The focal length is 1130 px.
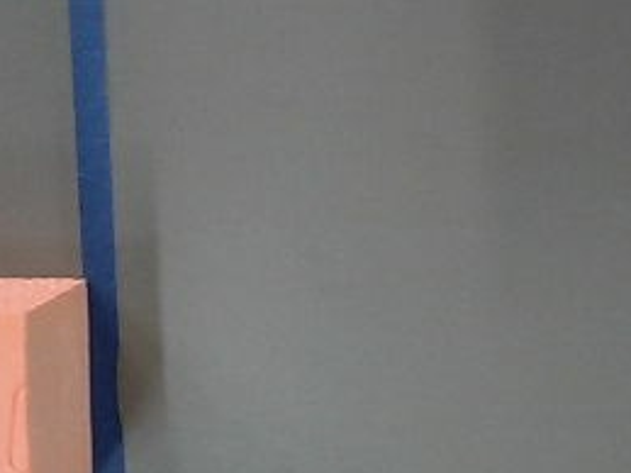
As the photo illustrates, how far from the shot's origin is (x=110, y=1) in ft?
1.025

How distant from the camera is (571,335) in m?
0.320

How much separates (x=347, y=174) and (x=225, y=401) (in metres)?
0.074

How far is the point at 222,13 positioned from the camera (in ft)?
1.025

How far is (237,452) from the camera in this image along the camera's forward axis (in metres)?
0.326

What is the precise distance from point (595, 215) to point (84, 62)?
0.148 m

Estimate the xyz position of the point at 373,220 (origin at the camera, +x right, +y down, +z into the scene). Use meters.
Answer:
(0.016, -0.004, 0.318)

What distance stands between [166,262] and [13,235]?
0.045 metres

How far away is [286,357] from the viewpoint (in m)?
0.323

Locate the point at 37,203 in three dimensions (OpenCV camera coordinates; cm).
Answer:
(-7.9, -0.9, 31.9)

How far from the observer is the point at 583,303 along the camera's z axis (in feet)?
1.047

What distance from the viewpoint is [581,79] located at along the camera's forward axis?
1.025 feet

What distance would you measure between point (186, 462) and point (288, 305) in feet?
0.181

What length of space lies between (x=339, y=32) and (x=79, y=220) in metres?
0.090

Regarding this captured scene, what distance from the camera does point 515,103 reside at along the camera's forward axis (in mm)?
314

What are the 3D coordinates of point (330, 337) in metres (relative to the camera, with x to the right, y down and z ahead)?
(0.004, 0.029, 0.322)

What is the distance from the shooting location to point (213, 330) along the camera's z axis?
32.2 centimetres
